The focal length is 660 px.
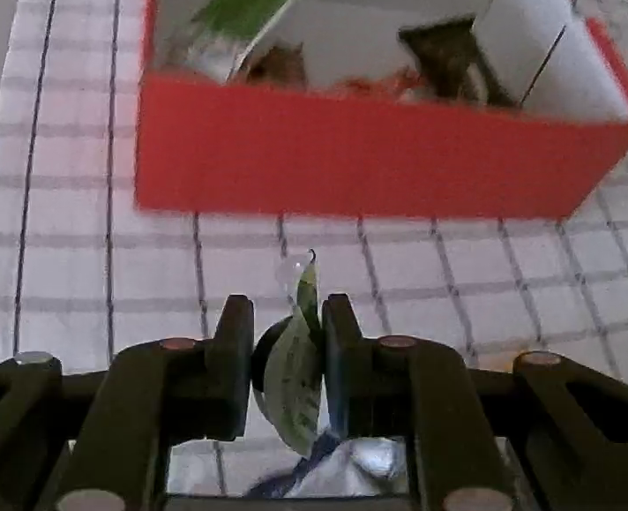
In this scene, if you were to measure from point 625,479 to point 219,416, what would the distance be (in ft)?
0.188

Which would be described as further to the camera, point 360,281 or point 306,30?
point 306,30

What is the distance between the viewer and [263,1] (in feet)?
1.176

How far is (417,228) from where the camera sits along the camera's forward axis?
15.30 inches

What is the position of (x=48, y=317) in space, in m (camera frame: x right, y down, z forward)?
(-0.129, 0.033, 0.307)

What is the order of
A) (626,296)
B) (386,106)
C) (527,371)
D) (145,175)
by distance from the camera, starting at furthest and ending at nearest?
1. (626,296)
2. (145,175)
3. (386,106)
4. (527,371)

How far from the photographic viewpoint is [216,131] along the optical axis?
293 millimetres

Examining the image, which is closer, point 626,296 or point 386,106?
point 386,106

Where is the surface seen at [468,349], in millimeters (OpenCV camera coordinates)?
(84, 53, 353)

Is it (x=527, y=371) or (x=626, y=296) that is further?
(x=626, y=296)

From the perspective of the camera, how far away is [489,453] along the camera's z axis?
0.240ft

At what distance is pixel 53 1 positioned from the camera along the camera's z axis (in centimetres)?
42.0

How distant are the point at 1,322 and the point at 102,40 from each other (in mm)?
210

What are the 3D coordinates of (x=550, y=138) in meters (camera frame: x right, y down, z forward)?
(0.122, -0.057, 0.322)

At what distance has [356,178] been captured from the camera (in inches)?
13.31

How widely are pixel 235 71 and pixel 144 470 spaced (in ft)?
0.907

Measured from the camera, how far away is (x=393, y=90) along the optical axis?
1.346 feet

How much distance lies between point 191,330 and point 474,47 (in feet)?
0.802

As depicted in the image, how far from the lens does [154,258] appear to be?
1.113 feet

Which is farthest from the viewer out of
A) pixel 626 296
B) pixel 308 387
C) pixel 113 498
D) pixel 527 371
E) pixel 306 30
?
pixel 306 30

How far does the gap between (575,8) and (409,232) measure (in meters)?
0.186

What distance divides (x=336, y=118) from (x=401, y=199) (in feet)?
0.290

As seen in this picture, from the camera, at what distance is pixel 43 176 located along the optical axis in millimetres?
347
